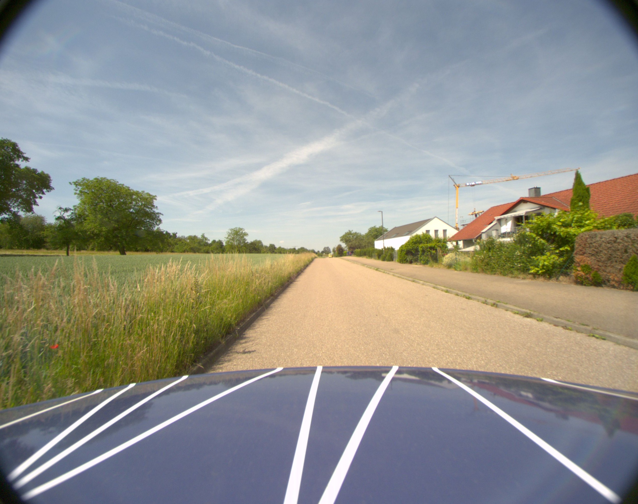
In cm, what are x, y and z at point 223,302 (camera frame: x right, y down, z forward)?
(-207, 103, 479)

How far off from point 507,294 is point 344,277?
28.2 feet

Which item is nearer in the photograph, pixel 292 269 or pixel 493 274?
pixel 493 274

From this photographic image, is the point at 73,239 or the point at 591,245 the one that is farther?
the point at 73,239

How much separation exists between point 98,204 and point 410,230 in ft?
189

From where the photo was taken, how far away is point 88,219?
4316cm

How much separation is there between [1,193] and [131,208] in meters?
15.6

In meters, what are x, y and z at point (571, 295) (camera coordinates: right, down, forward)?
(7.11, 1.16, 6.34)

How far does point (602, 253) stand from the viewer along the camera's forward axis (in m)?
6.44

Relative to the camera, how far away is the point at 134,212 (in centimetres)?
5038

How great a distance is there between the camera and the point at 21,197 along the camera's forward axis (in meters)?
35.7

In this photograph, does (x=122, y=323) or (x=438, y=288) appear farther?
(x=438, y=288)

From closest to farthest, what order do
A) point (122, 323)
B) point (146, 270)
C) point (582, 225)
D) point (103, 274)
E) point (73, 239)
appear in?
point (122, 323)
point (582, 225)
point (103, 274)
point (146, 270)
point (73, 239)

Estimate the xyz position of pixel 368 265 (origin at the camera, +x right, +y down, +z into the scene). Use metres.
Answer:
(4.86, 1.10, 22.72)

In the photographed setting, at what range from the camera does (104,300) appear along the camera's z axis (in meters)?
4.61

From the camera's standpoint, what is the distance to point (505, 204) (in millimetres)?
25020

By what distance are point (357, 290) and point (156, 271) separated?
9.71m

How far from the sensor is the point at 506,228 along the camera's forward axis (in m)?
21.5

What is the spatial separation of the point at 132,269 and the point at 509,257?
56.1 feet

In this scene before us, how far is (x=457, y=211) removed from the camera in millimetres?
49067

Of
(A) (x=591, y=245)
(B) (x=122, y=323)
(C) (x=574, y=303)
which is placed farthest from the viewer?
(A) (x=591, y=245)

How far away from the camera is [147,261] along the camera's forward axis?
49.7ft

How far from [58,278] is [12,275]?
179 cm
